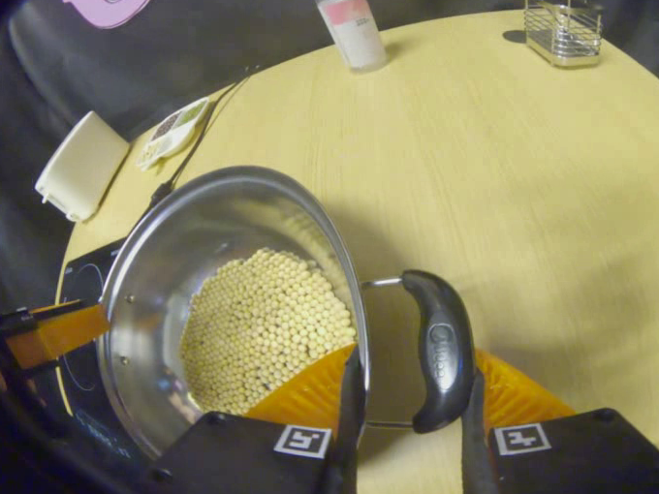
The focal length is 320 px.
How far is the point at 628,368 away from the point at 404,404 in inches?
5.41

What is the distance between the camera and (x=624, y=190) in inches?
5.88

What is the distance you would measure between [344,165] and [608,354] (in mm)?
263

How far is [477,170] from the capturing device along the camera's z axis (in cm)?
21.3

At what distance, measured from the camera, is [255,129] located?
14.54 inches

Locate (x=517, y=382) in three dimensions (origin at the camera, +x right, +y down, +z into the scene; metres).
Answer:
(0.066, 0.060, 0.092)

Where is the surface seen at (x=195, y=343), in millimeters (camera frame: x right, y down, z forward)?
(-115, 90, 232)

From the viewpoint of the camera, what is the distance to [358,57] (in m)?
0.326

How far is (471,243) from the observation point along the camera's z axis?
0.189m

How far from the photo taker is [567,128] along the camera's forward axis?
0.634 feet

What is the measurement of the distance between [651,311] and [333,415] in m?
0.194

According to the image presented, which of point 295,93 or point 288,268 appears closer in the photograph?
point 288,268

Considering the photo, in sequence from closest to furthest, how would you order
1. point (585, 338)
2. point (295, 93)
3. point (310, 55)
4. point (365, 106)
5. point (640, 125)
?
point (585, 338), point (640, 125), point (365, 106), point (295, 93), point (310, 55)

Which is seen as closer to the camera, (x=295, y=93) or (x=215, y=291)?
(x=215, y=291)

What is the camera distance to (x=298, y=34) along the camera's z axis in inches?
17.34

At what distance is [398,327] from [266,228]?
11.9 centimetres

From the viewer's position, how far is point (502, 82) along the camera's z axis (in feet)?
0.816

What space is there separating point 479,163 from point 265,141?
24.1 cm

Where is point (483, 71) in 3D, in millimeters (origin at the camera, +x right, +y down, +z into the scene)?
(163, -227, 269)

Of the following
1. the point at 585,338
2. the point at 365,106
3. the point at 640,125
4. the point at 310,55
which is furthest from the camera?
the point at 310,55

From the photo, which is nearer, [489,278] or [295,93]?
[489,278]

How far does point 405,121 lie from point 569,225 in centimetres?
18.6

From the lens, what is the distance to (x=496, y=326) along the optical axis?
0.520ft
